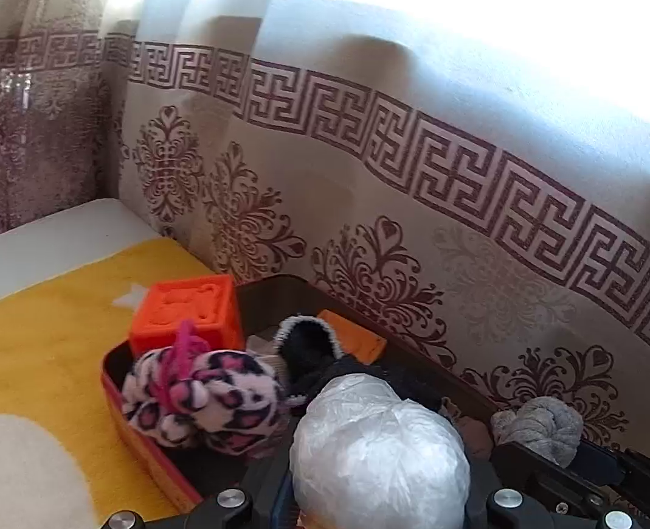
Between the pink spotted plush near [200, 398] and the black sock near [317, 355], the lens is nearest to the pink spotted plush.
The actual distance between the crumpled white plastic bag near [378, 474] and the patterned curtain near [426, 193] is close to 17 cm.
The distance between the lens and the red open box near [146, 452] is 17 cm.
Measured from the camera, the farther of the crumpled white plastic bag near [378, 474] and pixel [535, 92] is pixel [535, 92].
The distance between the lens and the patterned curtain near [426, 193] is 21 cm.
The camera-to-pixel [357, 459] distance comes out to 7 cm.
